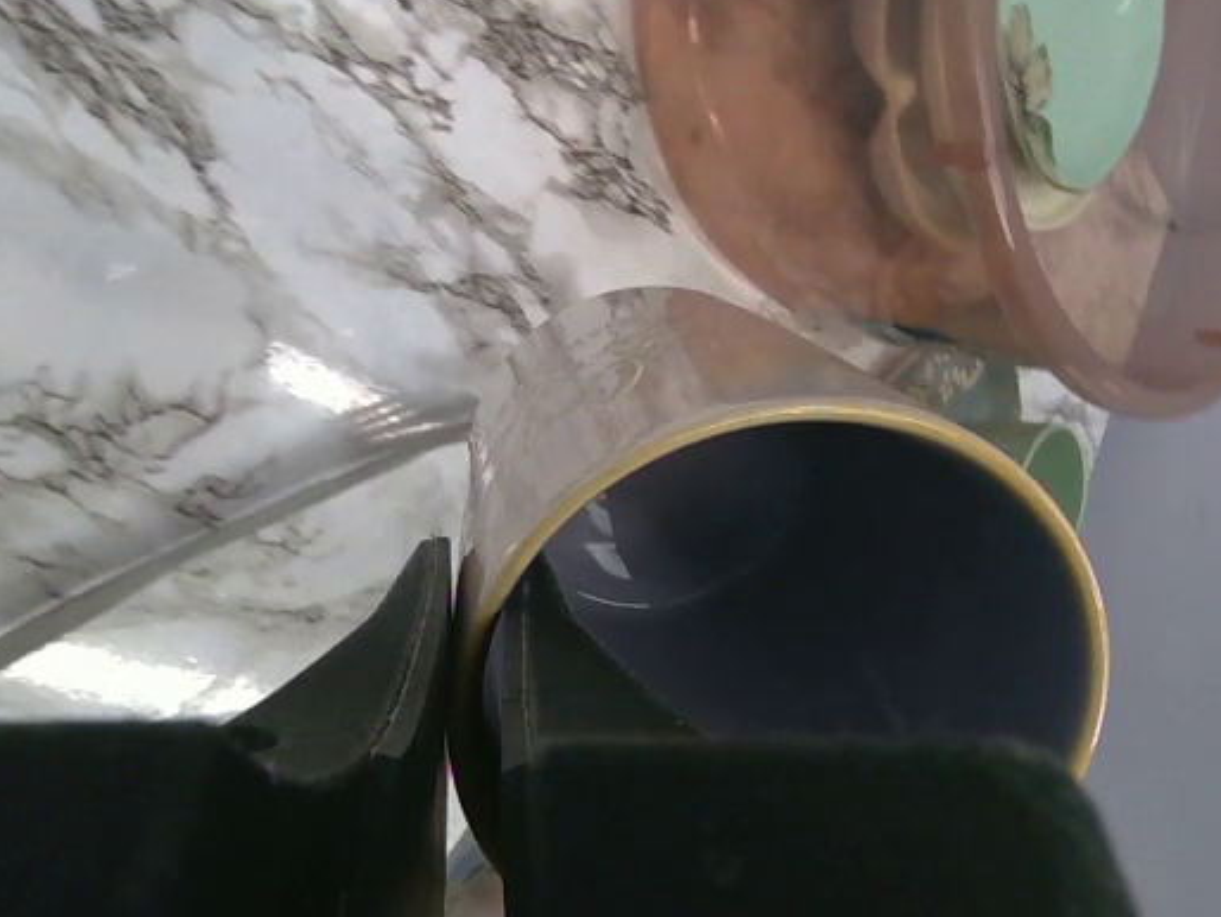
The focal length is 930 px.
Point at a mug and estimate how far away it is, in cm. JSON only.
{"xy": [796, 549], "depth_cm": 19.8}
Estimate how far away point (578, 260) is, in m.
0.38
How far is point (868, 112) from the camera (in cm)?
40.9
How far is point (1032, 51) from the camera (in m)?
0.46
